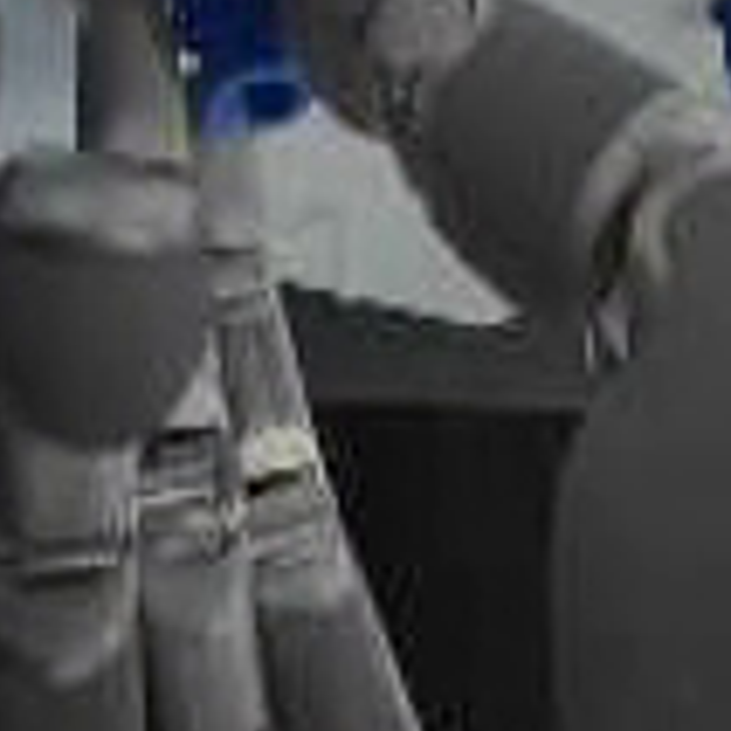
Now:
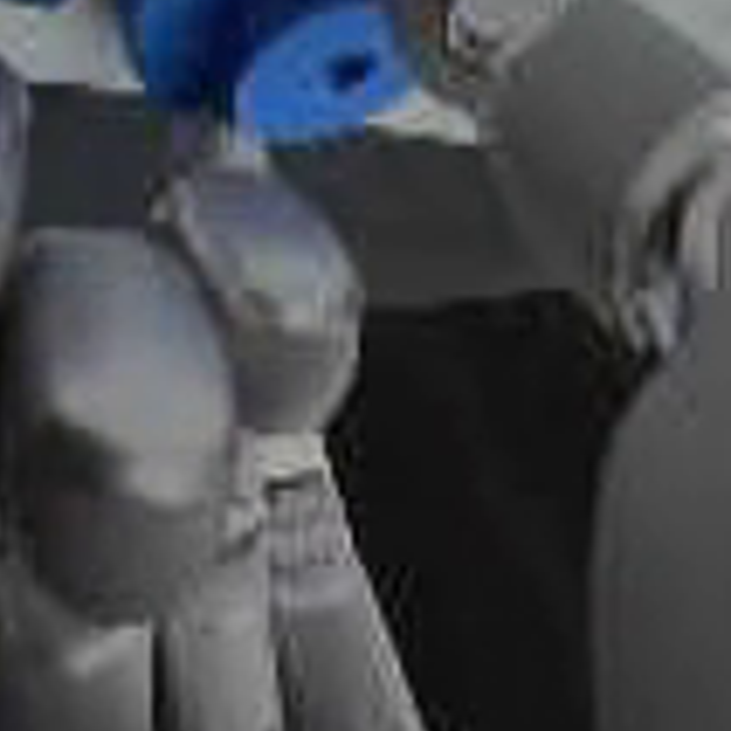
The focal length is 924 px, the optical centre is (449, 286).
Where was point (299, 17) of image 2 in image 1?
out of view
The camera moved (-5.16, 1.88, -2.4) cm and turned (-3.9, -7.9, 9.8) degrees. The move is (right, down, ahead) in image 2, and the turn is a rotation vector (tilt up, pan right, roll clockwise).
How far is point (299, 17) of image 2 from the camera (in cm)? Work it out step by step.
In image 1: out of view, so can't triangulate
Depth ≈ 11.5 cm
